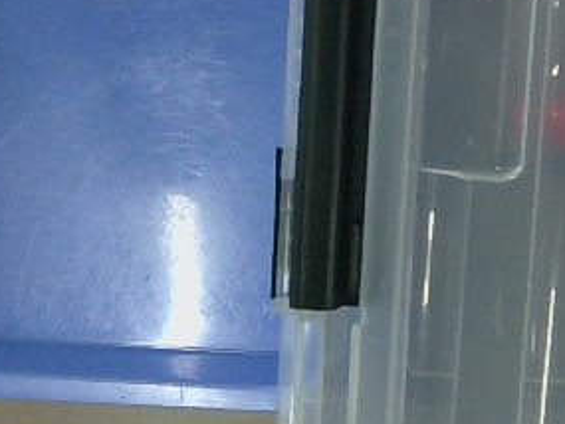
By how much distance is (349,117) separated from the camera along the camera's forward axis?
313 millimetres

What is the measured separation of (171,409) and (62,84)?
0.182 metres

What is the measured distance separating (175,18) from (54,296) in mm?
161

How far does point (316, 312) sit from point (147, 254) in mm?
206

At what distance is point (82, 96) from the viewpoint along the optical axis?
49.9 cm

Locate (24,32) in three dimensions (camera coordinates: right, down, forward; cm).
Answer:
(-13.3, -9.3, 49.9)

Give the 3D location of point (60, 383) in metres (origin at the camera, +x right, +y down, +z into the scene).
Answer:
(-0.112, 0.088, 0.489)

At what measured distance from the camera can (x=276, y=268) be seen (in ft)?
1.070

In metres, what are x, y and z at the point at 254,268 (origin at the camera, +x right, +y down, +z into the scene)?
(-0.014, 0.030, 0.497)

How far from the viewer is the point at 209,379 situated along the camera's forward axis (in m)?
0.486

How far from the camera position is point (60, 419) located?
20.36 inches

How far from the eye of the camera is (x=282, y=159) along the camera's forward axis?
12.82 inches

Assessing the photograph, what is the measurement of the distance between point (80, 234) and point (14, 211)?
3.6 cm

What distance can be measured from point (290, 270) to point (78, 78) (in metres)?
0.230

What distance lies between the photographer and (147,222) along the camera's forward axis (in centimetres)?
50.1

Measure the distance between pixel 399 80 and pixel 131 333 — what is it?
0.254 meters

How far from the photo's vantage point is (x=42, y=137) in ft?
1.651

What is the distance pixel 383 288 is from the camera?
321mm
